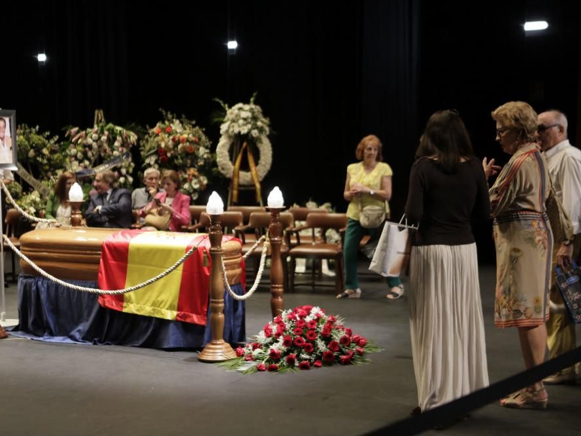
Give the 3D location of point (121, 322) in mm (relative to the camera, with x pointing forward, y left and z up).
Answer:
(5508, 1141, -705)

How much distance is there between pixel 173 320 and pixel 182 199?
2.00 meters

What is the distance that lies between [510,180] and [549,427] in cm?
112

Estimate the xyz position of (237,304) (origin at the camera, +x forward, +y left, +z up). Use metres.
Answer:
(5.33, 0.35, -0.56)

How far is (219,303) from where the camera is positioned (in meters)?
4.92

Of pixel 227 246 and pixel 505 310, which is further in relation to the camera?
pixel 227 246

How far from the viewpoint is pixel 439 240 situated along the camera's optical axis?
3.55 m

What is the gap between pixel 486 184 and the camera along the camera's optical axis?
12.0ft

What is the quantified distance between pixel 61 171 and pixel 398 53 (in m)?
4.17

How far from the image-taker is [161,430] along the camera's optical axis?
3.63 meters

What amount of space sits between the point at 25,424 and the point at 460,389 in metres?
1.98

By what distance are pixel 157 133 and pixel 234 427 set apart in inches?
253

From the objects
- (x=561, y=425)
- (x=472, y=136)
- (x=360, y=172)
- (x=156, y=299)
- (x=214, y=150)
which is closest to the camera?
(x=561, y=425)

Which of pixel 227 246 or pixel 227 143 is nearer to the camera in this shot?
pixel 227 246

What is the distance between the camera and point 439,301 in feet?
11.7

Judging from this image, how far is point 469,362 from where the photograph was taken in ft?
12.0

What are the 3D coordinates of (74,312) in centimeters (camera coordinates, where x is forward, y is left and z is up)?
(569, 151, -66)

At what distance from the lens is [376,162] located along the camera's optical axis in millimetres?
7379

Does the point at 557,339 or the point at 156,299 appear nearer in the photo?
the point at 557,339

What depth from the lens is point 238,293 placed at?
5.37m

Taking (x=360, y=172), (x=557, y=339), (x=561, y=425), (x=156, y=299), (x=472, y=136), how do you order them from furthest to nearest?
(x=472, y=136)
(x=360, y=172)
(x=156, y=299)
(x=557, y=339)
(x=561, y=425)

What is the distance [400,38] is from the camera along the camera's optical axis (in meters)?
9.78

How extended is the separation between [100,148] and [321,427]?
6235mm
